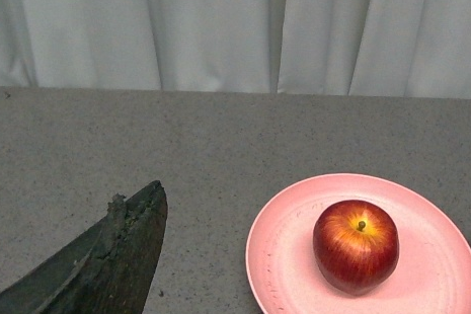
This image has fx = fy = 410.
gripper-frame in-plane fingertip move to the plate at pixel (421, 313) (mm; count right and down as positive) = (108, 270)
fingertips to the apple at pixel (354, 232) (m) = 0.275
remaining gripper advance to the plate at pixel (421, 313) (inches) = 6.0
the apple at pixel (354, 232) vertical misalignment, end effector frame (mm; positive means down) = 199
